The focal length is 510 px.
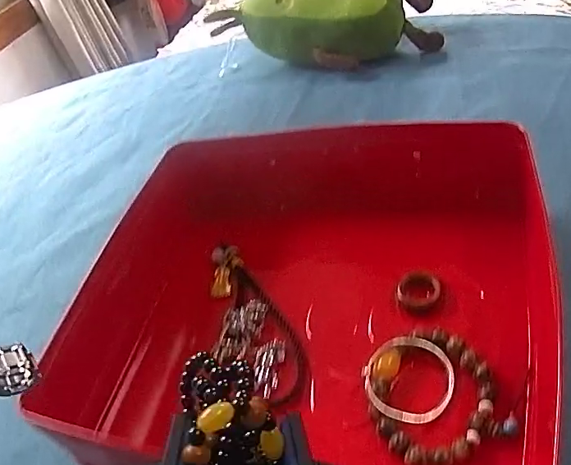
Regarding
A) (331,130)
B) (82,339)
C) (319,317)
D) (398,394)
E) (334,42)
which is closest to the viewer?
(398,394)

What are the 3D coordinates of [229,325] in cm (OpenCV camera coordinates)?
(-3.4, 5.7, 30.5)

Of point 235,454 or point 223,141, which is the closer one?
point 235,454

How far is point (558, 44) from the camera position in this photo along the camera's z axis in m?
0.482

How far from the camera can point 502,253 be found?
302 millimetres

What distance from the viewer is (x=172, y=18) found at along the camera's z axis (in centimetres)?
222.2

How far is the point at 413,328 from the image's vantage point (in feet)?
0.916

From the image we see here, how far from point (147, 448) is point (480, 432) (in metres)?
0.156

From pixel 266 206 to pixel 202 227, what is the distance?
0.175ft

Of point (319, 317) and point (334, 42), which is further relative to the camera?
point (334, 42)

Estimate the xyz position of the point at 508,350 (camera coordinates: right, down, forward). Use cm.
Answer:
(12.3, 6.1, 25.2)

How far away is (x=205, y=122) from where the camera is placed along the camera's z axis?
0.528 metres

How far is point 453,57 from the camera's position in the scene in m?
0.501

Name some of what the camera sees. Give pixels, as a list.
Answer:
- brown bead bracelet (431,404)
- tangled pendant cord (282,319)
- brown ring (419,289)

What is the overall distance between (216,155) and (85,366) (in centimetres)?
17.8

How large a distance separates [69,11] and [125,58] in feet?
1.225

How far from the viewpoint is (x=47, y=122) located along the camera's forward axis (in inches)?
27.91

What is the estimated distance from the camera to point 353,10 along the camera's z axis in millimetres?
490
